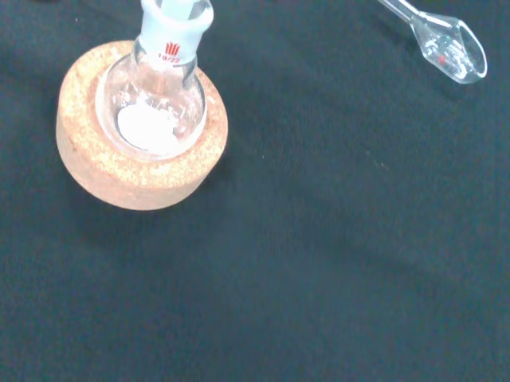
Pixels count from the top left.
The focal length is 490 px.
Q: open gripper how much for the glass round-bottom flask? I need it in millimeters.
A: Roughly 50 mm
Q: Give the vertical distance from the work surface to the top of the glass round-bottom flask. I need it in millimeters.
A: Roughly 67 mm
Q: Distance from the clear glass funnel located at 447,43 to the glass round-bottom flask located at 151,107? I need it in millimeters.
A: Roughly 267 mm
